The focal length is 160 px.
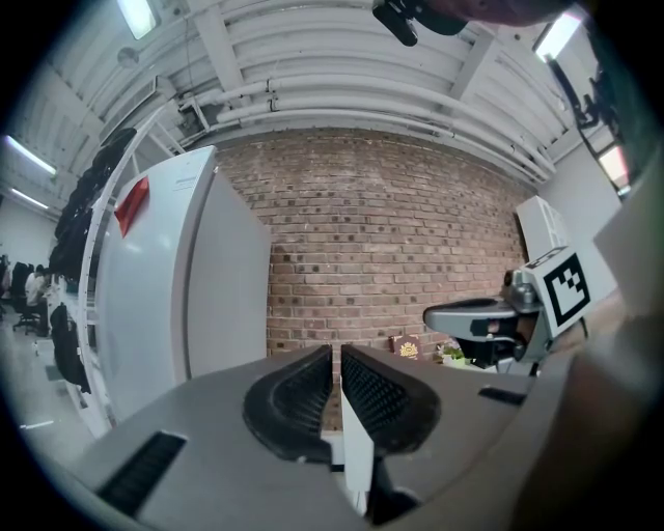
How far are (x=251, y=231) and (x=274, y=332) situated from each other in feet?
1.73

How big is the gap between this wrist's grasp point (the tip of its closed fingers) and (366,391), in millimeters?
42

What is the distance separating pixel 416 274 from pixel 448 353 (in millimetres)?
460

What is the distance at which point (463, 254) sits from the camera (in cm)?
86.5

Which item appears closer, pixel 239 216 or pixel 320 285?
pixel 239 216

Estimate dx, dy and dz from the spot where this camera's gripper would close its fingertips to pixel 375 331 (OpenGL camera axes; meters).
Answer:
(0.216, -0.299, -0.665)

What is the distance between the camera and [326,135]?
104.8 cm

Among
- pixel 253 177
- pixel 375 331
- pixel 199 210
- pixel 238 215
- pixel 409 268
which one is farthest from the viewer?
pixel 253 177

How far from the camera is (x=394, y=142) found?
1.05 meters

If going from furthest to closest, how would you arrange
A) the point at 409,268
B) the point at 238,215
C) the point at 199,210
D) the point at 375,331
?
1. the point at 409,268
2. the point at 375,331
3. the point at 238,215
4. the point at 199,210

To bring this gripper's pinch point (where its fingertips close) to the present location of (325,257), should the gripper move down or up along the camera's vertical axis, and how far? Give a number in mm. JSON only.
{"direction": "up", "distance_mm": 93}

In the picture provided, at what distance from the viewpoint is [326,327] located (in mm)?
777

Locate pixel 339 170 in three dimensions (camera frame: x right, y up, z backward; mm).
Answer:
(48, 644, -968)

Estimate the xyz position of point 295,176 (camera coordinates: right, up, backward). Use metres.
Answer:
(-0.252, 0.594, -0.954)

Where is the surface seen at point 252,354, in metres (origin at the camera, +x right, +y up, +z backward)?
(-0.323, -0.362, -0.541)

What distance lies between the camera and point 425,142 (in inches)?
42.15

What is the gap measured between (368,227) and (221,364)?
90.9 cm

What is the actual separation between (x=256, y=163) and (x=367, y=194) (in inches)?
33.62

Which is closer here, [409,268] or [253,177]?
[409,268]

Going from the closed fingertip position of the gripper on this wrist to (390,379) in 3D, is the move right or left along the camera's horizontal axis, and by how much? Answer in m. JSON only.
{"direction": "right", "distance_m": 0.018}

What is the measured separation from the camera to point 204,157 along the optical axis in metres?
0.27

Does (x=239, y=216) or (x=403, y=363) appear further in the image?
(x=239, y=216)

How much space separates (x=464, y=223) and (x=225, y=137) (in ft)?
7.16

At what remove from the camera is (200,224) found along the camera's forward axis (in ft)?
0.98

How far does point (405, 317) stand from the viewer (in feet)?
2.59

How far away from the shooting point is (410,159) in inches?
39.84

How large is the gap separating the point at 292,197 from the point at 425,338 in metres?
1.17
